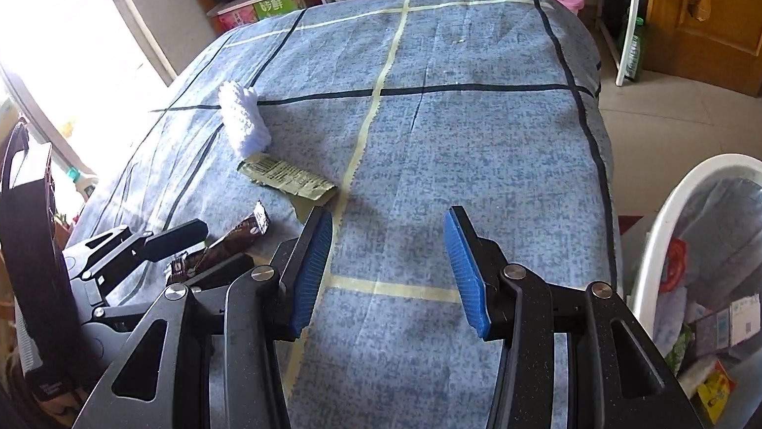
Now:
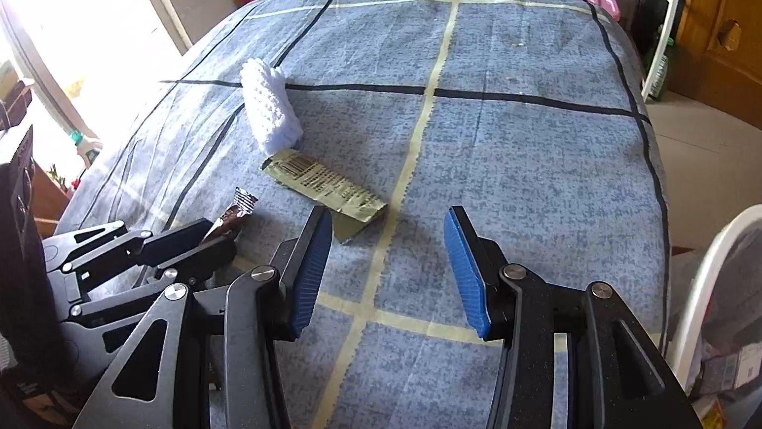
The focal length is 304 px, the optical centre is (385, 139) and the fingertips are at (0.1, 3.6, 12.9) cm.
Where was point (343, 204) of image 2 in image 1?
[300, 189]
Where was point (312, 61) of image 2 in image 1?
[280, 79]
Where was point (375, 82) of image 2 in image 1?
[332, 90]
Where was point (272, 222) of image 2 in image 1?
[248, 214]
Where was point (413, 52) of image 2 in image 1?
[364, 61]
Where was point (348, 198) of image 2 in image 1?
[304, 184]
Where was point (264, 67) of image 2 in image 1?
[238, 88]
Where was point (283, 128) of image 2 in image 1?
[253, 136]
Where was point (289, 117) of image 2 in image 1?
[259, 127]
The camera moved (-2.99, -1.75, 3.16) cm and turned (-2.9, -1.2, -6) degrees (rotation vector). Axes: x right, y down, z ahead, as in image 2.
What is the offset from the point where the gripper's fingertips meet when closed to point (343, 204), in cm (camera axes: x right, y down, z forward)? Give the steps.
Same point in image 1: (300, 189)
Lens distortion: small
With the camera's turn undone = (300, 189) rotated by (2.9, 1.2, 6) degrees = (303, 164)
Parallax in x = 303 - 343 = -40 px
Pixels from centre = 303 - 385 = -82 px
Depth = (focal length · move right - pixels from centre · move ahead) / parallax = (304 · (-2.99) - (-82) · 3.16) / (-40) = (-908.96 - (-259.12)) / (-40) = -649.84 / (-40) = 16.2 cm
Right of the camera = (x - centre x) · depth / focal length = (343 - 385) · 16.2 / 304 = -2.2 cm
Down from the camera = (y - centre y) · depth / focal length = (204 - 139) · 16.2 / 304 = 3.5 cm
Offset = (right, down, depth) - fingertips = (-2.2, 3.5, 16.2) - (0.1, 3.6, 12.9) = (-2.3, -0.1, 3.3) cm
Between the fingers? no
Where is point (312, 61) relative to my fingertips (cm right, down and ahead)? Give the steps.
Same point in image 1: (280, 79)
Lens distortion: too large to triangulate
Depth by eye ≈ 28.8 cm
Right of the camera ≈ -7.3 cm
Down from the camera ≈ -7.7 cm
Offset = (right, down, depth) - fingertips = (-7.3, -7.7, 28.8) - (0.1, 3.6, 12.9) = (-7.4, -11.3, 15.9) cm
Between the fingers? no
